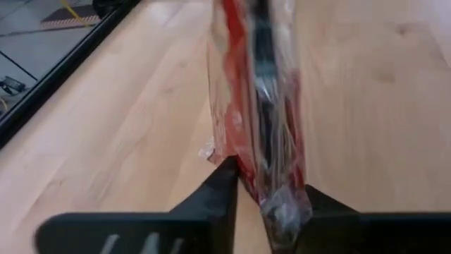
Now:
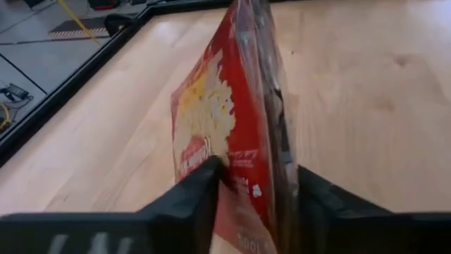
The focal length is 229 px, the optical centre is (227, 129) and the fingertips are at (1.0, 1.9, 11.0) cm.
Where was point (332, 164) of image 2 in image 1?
[329, 136]
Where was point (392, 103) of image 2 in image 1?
[392, 75]
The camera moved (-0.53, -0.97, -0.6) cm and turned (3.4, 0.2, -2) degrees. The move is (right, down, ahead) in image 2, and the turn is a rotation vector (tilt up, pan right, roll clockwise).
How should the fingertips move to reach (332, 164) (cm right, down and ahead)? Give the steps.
Same point in image 1: (329, 136)
Lens distortion: small
With the camera's turn undone = (329, 136) rotated by (-3.4, -0.2, 2) degrees = (328, 153)
Disparity in y = 153 − 164 = -11 px
Pixels from centre = 153 − 129 = 24 px
Depth = (focal length × move down − pixels from centre × move ahead) / disparity = (229 × (-0.97) − 24 × (-0.6)) / (-11) = (-222.13 − (-14.4)) / (-11) = -207.73 / (-11) = 18.9 cm
Right of the camera = (x − centre x) × depth / focal length = (332 − 227) × 18.9 / 229 = 8.7 cm
Down from the camera = (y − centre y) × depth / focal length = (164 − 129) × 18.9 / 229 = 2.9 cm
Offset = (right, down, depth) − fingertips = (8.7, 2.9, 18.9) − (1.0, 1.9, 11.0) = (7.7, 1.0, 7.9) cm
Is that point where the fingertips would close? no
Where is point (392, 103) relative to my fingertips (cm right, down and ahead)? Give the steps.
Same point in image 1: (392, 75)
Lens distortion: small
With the camera's turn undone = (392, 75) rotated by (-3.4, -0.2, 2) degrees = (390, 95)
Disparity in y = 95 − 103 = -8 px, too small to triangulate
Depth ≈ 23.1 cm
Right of the camera ≈ 16.8 cm
Down from the camera ≈ -2.7 cm
Offset = (right, down, depth) − fingertips = (16.8, -2.7, 23.1) − (1.0, 1.9, 11.0) = (15.8, -4.6, 12.1) cm
Is that point where the fingertips would close? no
